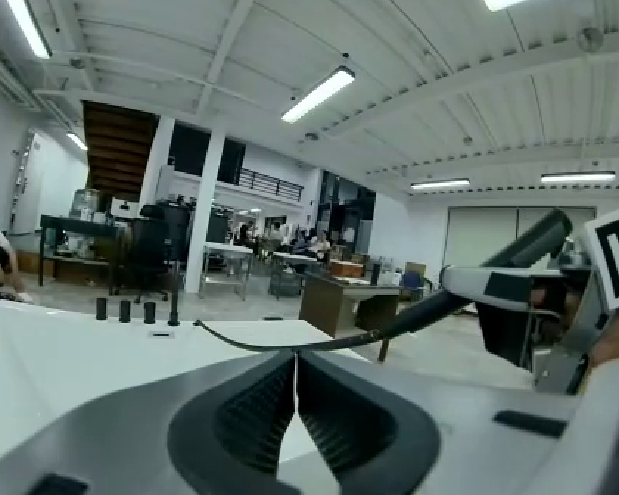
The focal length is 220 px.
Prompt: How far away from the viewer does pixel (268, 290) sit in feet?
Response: 13.9 feet.

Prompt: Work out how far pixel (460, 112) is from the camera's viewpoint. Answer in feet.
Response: 7.5 feet.

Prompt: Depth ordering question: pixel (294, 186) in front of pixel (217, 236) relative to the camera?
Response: No.

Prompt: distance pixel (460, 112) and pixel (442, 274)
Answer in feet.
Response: 10.7 feet.

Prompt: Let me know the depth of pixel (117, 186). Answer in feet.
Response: 12.0 feet.

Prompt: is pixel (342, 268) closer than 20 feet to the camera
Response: Yes.

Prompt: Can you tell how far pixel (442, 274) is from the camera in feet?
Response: 0.6 feet.

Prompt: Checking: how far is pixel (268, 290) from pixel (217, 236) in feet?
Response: 4.7 feet.

